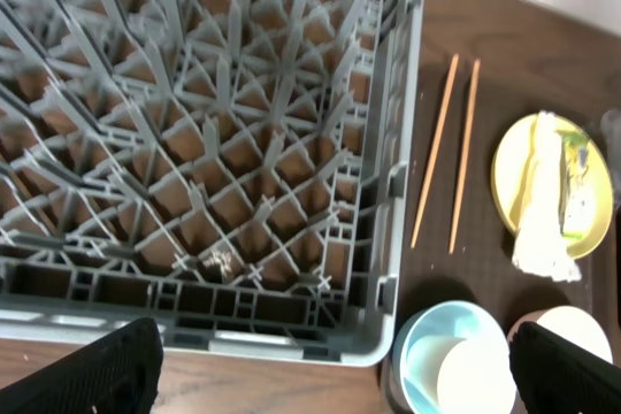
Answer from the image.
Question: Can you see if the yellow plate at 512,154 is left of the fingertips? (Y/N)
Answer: N

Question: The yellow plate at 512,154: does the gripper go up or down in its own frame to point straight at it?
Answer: down

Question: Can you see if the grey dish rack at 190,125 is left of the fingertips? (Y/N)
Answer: Y

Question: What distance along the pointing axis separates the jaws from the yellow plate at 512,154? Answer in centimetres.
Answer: 37.8 centimetres

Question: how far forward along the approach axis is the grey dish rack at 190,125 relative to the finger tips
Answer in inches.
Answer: 11.3 inches

